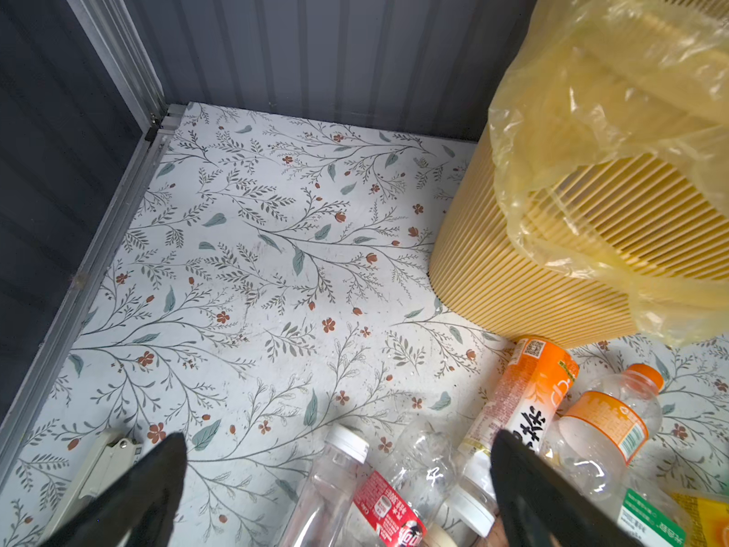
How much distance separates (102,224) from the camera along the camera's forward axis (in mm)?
431

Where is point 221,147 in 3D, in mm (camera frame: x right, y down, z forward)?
(-225, -184, 462)

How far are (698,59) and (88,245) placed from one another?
23.63 inches

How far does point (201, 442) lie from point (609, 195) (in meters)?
0.384

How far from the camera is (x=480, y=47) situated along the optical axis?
1.437 ft

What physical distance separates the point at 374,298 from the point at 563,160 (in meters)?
0.257

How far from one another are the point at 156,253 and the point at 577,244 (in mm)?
440

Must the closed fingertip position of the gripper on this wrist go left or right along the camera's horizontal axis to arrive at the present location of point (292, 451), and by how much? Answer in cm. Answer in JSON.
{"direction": "left", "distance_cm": 6.6}

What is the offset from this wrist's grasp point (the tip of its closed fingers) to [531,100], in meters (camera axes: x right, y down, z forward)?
(0.098, -0.137, 0.079)

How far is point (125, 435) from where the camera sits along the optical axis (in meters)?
0.290

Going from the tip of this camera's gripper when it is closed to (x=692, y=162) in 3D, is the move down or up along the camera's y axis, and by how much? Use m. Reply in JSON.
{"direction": "up", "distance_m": 0.092}

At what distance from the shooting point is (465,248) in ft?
1.032

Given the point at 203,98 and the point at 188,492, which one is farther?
the point at 203,98

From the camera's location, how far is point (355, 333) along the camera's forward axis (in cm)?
37.3

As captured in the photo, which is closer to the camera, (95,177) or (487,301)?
(487,301)

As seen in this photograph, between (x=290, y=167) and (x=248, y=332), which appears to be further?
(x=290, y=167)

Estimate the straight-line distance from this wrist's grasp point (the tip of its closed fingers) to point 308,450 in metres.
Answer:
0.256

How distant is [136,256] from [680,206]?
0.498 meters

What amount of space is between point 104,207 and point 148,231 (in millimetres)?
128

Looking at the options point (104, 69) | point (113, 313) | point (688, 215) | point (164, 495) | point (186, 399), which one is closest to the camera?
point (164, 495)

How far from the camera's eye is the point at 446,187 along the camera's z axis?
0.488 meters

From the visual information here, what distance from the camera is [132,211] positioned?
406 mm

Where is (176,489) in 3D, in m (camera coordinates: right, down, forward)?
(-0.056, 0.060, 0.086)

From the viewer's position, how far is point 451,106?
515 millimetres

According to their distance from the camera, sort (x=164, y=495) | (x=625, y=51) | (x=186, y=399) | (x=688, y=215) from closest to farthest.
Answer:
(x=164, y=495) < (x=625, y=51) < (x=688, y=215) < (x=186, y=399)

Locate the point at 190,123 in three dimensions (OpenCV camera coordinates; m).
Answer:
(-0.283, -0.228, 0.473)

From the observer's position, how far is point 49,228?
13.76 inches
